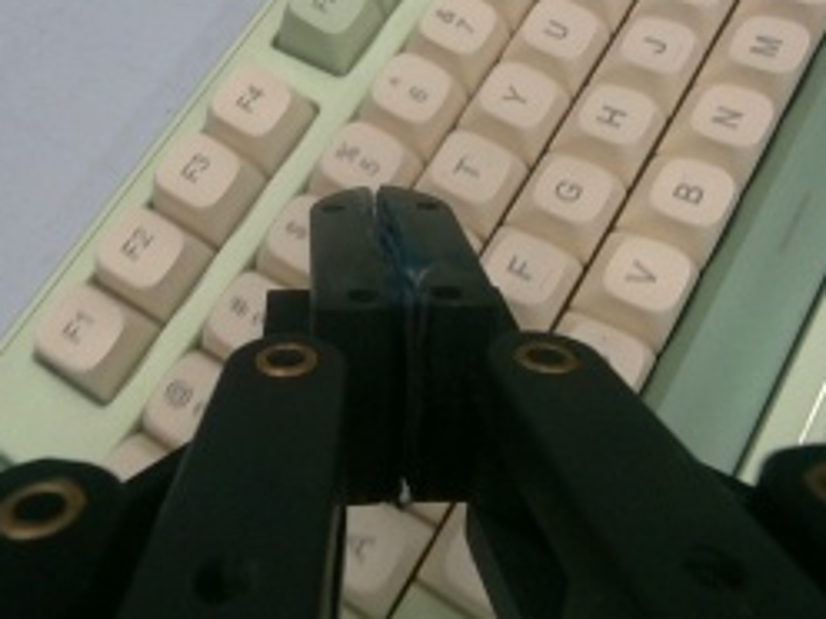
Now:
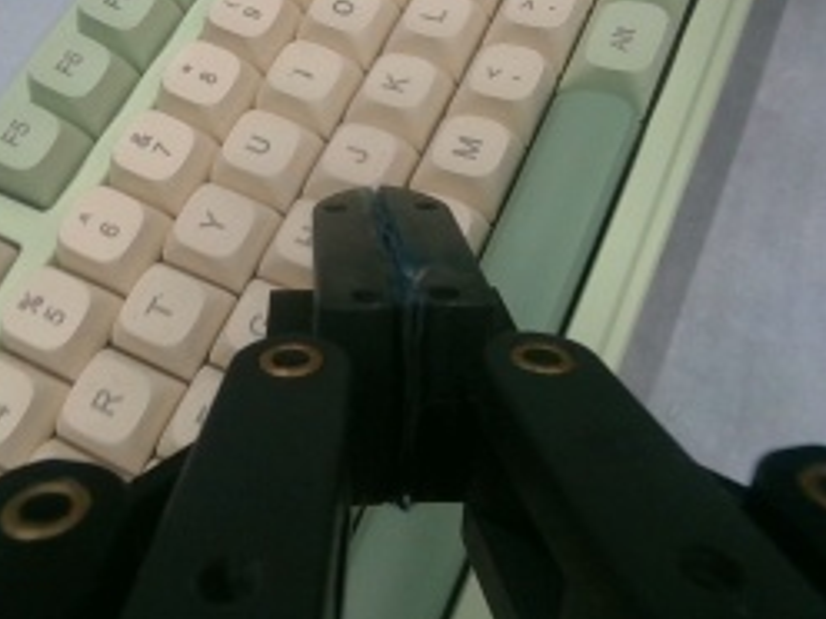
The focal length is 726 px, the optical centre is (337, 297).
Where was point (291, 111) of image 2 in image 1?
[584, 1]
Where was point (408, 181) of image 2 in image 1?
[697, 75]
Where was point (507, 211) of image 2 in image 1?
[802, 108]
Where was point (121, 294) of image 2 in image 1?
[423, 155]
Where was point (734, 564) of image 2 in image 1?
on the gripper
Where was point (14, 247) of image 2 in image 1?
[310, 109]
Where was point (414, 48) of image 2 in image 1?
out of view
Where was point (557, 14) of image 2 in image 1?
out of view
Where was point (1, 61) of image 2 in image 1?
out of view
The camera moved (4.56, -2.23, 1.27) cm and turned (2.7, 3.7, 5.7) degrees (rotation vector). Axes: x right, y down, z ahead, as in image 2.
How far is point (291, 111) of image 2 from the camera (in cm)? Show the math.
In image 1: (584, 1)
Lens distortion: small
Corrected for the turn = (584, 1) rotated by (-2.7, -3.7, -5.7) degrees = (501, 25)
Shift in x = 501 - 291 = 210 px
Pixels from centre = 501 - 337 = 164 px
Depth = (focal length × move right - pixels from centre × move ahead) / shift = (726 × 4.56 - 164 × 1.27) / 210 = (3310.56 - 208.28) / 210 = 3102.28 / 210 = 14.8 cm
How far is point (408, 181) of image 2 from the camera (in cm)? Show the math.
In image 1: (697, 75)
Lens distortion: small
Corrected for the turn = (697, 75) rotated by (-2.7, -3.7, -5.7) degrees = (615, 87)
Shift in x = 615 - 408 = 207 px
Pixels from centre = 615 - 337 = 278 px
Depth = (focal length × move right - pixels from centre × move ahead) / shift = (726 × 4.56 - 278 × 1.27) / 207 = (3310.56 - 353.06) / 207 = 2957.5 / 207 = 14.3 cm
